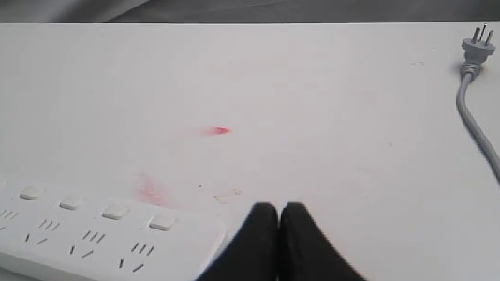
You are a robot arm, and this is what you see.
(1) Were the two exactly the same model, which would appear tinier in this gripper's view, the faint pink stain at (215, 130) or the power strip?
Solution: the faint pink stain
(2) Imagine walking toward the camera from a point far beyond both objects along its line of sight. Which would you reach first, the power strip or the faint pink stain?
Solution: the faint pink stain
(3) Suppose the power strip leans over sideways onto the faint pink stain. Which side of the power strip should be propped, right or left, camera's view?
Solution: right
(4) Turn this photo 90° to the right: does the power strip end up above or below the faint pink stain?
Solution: above
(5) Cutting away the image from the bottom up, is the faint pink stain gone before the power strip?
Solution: no
